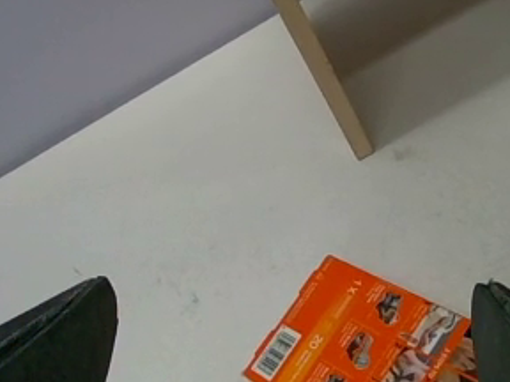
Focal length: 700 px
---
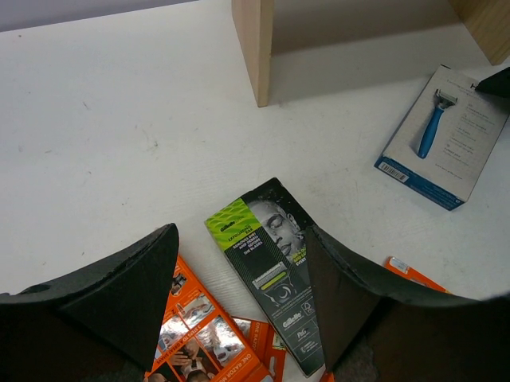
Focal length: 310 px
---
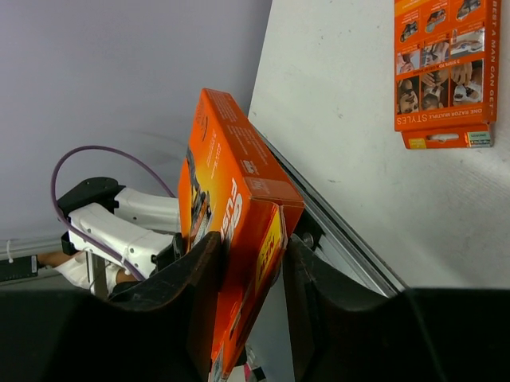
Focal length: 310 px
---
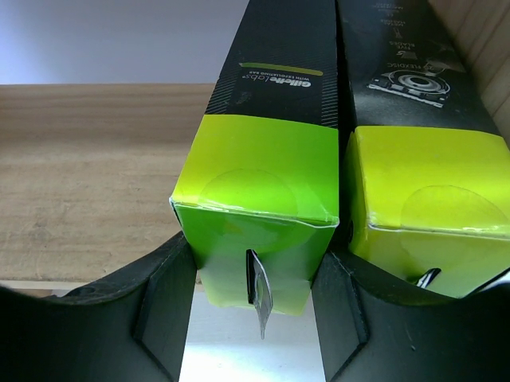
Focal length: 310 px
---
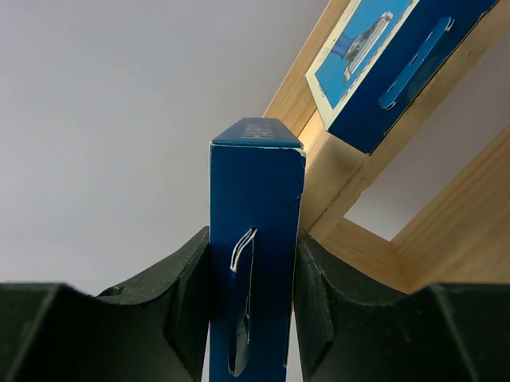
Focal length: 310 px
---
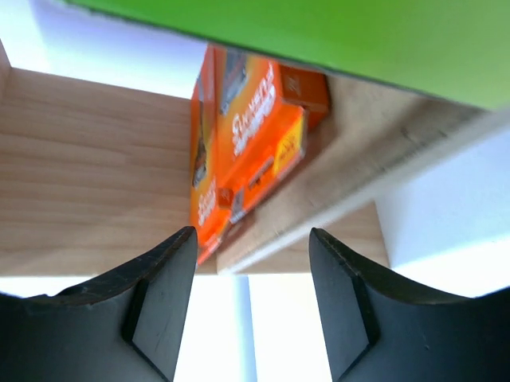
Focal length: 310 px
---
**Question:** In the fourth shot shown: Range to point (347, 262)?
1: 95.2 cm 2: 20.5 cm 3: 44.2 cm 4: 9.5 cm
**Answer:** 4: 9.5 cm

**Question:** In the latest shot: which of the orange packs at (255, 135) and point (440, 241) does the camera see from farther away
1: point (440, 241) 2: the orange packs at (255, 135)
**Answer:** 1: point (440, 241)

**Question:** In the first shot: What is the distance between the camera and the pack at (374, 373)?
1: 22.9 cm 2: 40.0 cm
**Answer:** 2: 40.0 cm

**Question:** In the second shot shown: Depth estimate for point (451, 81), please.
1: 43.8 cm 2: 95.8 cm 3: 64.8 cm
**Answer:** 1: 43.8 cm

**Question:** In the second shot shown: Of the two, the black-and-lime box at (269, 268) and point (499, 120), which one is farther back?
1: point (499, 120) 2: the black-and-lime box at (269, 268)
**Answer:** 1: point (499, 120)

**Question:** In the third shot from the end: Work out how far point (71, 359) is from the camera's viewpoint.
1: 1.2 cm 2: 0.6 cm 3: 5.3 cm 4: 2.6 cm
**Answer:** 3: 5.3 cm

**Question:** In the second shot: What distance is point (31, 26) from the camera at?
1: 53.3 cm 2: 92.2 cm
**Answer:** 1: 53.3 cm

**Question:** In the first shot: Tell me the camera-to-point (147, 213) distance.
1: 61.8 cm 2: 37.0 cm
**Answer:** 1: 61.8 cm

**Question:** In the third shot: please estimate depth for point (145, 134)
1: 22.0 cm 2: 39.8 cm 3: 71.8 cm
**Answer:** 3: 71.8 cm

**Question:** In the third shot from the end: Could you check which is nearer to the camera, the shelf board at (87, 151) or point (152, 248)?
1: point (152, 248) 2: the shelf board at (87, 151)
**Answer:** 1: point (152, 248)

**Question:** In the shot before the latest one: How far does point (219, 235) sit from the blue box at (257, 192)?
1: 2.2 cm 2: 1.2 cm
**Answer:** 1: 2.2 cm

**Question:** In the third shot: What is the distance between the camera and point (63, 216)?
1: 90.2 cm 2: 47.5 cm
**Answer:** 2: 47.5 cm

